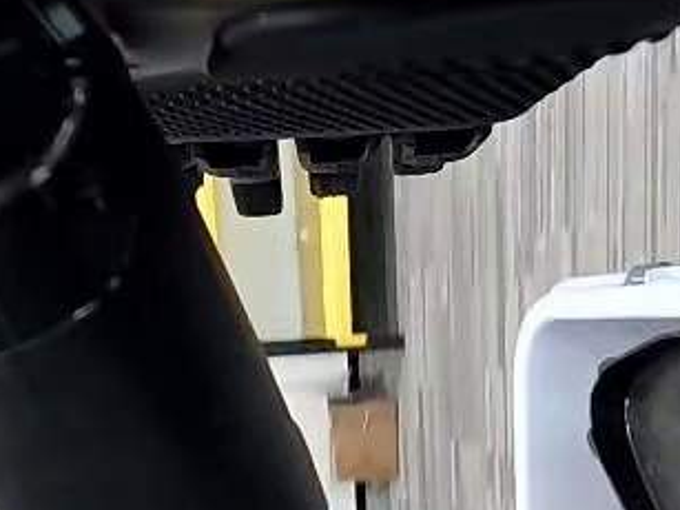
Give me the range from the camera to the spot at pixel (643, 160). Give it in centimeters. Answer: 115.1 cm
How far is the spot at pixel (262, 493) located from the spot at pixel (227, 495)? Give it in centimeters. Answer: 0.5 cm
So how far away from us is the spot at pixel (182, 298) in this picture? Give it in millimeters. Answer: 60 mm
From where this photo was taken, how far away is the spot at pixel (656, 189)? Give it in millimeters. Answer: 1125 mm
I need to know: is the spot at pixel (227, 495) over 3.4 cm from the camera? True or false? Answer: true
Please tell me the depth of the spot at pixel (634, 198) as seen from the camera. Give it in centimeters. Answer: 117.4 cm
